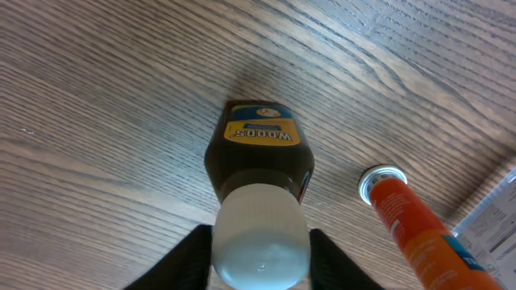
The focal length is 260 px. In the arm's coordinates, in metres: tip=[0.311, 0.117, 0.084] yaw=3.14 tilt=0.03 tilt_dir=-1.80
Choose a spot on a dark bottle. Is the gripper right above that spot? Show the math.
Dark bottle: pixel (260, 153)
Spot straight below the gripper: (256, 238)
Offset right in the image ≈ 0.001 m
Offset up in the image ≈ 0.022 m
Image right, in the arm's axes = (cos(yaw), sin(yaw)) = (cos(3.14), sin(3.14)) = (-1.000, 0.002)
Image up, in the arm's axes = (-sin(yaw), cos(yaw)) = (-0.002, -1.000)
Move = offset right × image right + offset up × image up = 0.001 × (-1.000, 0.002) + 0.022 × (-0.002, -1.000) = (-0.001, -0.022) m
Goal = tip + move = (0.311, 0.117) + (-0.001, -0.022) = (0.310, 0.095) m
Length of the move = √((-0.001)² + (-0.022)²) = 0.022 m
Lined up (within 0.02 m)? 0.022 ≥ 0.02, so no
